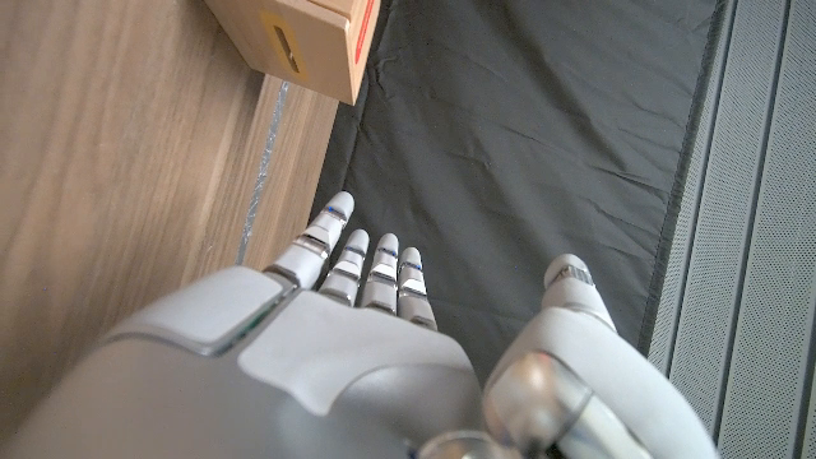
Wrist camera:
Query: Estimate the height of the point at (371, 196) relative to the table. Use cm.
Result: 10.6
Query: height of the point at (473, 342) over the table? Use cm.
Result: 38.9
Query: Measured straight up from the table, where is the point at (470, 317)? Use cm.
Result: 37.0
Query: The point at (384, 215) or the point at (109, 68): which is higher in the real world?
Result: point at (384, 215)
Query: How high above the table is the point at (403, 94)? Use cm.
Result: 11.9
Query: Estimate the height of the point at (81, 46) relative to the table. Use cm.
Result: 0.0
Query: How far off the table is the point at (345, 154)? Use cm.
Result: 3.7
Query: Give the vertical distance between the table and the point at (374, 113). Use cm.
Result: 7.2
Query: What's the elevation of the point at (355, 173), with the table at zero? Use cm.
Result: 6.4
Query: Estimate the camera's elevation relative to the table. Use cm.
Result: 13.1
